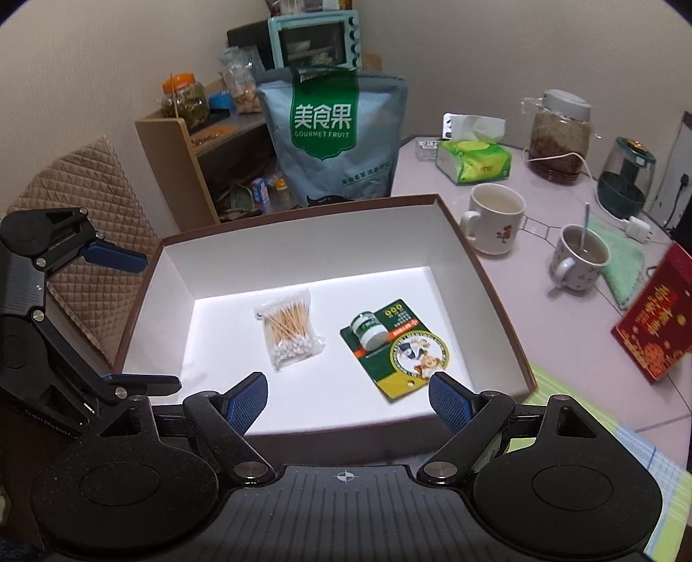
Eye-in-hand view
- Is the green carded jar located at (396, 346) further away from the camera than point (606, 234)? (Y/N)
- N
- Given 63 centimeters, is the cotton-swab bag located at (289, 335) nearer the camera than that? (Y/N)
- Y
- checking depth order, the white box located at (485, 277) or point (471, 386) nearer the camera?
- the white box located at (485, 277)
- depth of point (539, 52)
- approximately 68.3 centimeters
- Which is closest to the camera between point (559, 154) and point (178, 183)?
- point (559, 154)
- How much distance separates the camera from point (226, 544)?
- approximately 3.5 centimeters
- i need the depth for point (272, 192)
- approximately 112.2 centimeters
- how far is the cotton-swab bag located at (289, 335) from the white box located at (485, 277) in real life
- approximately 21.7 centimeters
